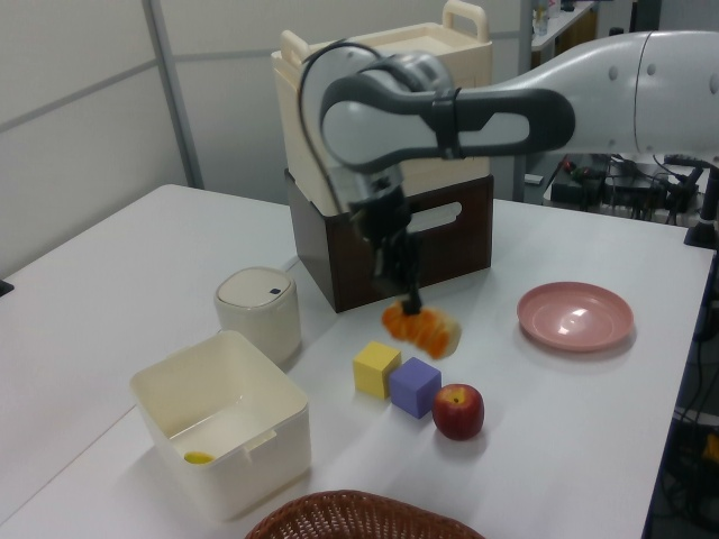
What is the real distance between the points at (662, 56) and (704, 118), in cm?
6.4
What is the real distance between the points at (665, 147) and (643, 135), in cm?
2.6
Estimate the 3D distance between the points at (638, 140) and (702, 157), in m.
0.063
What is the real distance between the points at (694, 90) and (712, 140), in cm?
5.1
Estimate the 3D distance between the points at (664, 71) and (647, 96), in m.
0.023
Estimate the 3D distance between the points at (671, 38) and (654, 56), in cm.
2.4
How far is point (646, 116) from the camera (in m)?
0.600
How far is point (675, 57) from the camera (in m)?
0.583
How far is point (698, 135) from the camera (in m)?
0.593
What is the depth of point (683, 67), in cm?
57.8
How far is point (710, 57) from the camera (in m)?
0.571
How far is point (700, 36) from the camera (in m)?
0.588
